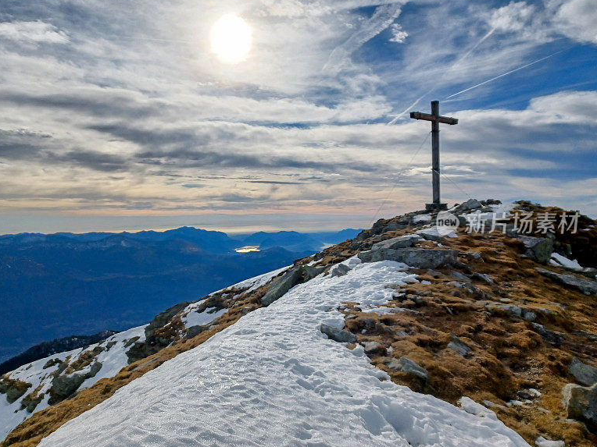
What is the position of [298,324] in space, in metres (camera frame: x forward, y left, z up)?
(15.36, 0.02, -4.97)

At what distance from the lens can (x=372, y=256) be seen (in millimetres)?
25051

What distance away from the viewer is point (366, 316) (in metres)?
15.4

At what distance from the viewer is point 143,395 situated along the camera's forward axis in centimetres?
1090

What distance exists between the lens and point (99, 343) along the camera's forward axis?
173ft

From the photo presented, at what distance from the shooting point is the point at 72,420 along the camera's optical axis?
12.9 metres

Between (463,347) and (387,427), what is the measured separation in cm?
630

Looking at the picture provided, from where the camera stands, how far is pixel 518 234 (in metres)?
27.6

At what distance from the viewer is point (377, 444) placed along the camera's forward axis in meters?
7.80

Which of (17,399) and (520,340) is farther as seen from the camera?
(17,399)

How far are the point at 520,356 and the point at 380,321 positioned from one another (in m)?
5.54

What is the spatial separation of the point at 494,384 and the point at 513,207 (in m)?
28.3

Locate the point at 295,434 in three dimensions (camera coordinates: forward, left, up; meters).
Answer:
(7.36, 0.06, -4.97)

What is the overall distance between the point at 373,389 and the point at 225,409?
16.5ft

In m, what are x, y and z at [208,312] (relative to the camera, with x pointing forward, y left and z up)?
(41.44, 11.97, -11.87)

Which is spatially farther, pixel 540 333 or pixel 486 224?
pixel 486 224

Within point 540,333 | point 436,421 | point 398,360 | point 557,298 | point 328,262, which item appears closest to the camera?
point 436,421

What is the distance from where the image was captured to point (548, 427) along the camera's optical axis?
9254mm

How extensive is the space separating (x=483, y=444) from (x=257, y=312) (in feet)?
43.9

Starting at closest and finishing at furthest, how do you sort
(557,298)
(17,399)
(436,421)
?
(436,421) < (557,298) < (17,399)

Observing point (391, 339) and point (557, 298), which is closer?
point (391, 339)

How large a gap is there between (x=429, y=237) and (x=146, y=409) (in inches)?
962

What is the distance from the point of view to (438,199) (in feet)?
124
